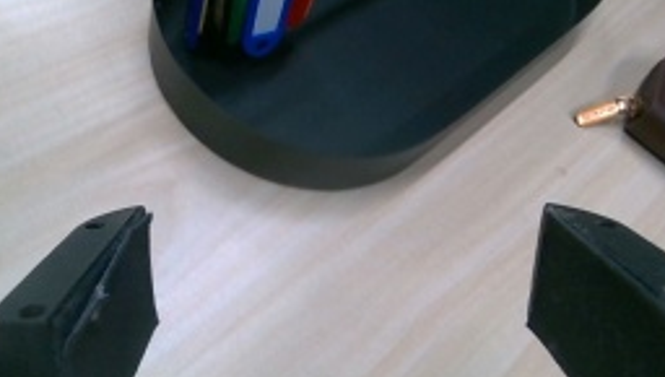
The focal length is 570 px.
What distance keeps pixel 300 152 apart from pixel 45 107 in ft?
0.352

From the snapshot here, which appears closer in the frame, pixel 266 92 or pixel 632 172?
pixel 266 92

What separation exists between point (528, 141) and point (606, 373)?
0.233 m

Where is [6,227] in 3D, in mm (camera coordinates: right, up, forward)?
(-120, -14, 197)

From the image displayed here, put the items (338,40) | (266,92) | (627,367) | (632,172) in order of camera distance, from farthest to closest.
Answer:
(632,172), (338,40), (266,92), (627,367)

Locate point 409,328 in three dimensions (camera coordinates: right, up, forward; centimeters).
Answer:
(3.1, -5.7, 23.0)

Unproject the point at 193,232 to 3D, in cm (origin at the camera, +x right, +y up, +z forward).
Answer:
(-5.5, -1.7, 21.9)

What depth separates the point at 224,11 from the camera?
250 millimetres

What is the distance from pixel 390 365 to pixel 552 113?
17.6 cm

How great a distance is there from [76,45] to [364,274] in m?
0.161

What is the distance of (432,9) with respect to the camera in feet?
1.065

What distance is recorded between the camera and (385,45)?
0.301 metres

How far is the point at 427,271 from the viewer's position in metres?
0.245

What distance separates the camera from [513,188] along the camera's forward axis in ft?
0.928

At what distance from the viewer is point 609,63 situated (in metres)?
0.356

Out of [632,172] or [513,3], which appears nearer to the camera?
[632,172]

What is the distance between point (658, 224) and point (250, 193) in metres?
0.214

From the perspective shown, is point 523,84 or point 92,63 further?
point 523,84

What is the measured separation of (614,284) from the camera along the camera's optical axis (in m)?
0.080

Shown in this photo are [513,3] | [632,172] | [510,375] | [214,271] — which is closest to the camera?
[214,271]

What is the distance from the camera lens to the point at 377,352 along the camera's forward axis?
22.1 cm

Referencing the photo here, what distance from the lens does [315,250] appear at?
0.233 meters

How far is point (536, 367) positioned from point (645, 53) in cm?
23.5
